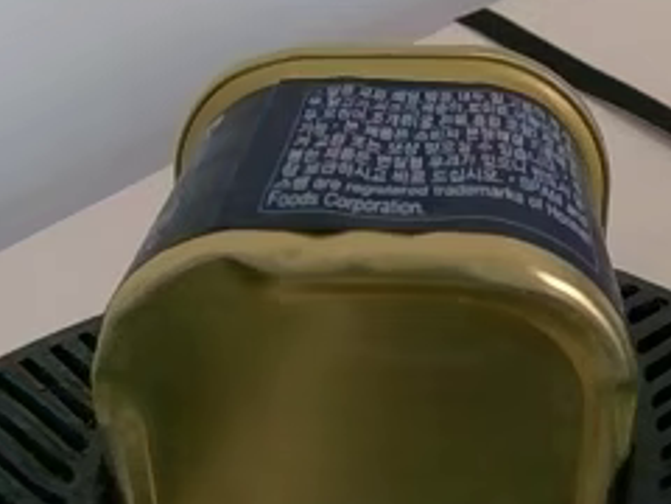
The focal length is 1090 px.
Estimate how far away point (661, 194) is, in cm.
52.4
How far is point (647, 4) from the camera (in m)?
0.637
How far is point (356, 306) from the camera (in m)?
0.095
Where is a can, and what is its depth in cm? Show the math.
Location: (367, 371)
Edges: (122, 495), (631, 421)
Apparent size = sqrt((631 - 122)**2 + (495 - 421)**2) = 514 px
Physical size ~ 4.7 cm
Distance = focal length * physical size / apparent size = 1090 * 4.7 / 514 = 10.0 cm
